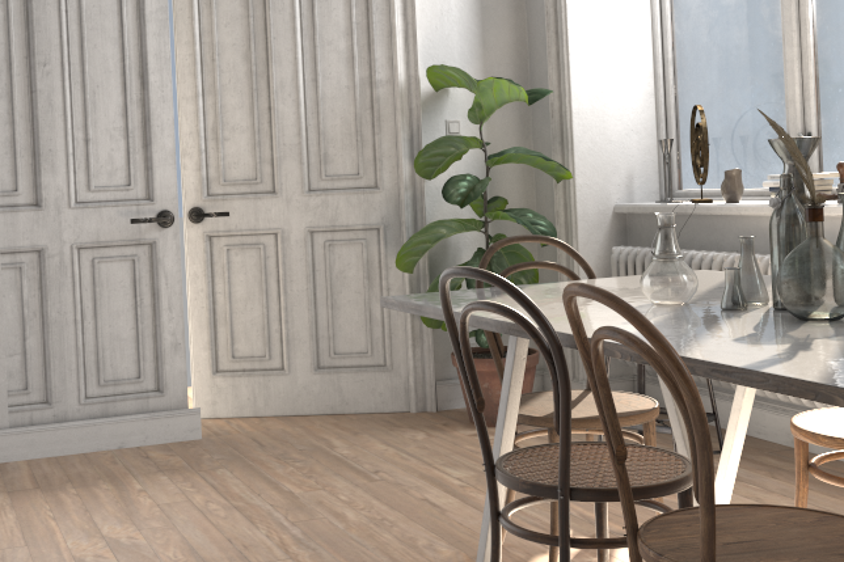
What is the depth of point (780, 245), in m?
2.54
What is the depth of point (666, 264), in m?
2.73
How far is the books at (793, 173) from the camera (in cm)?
447.6
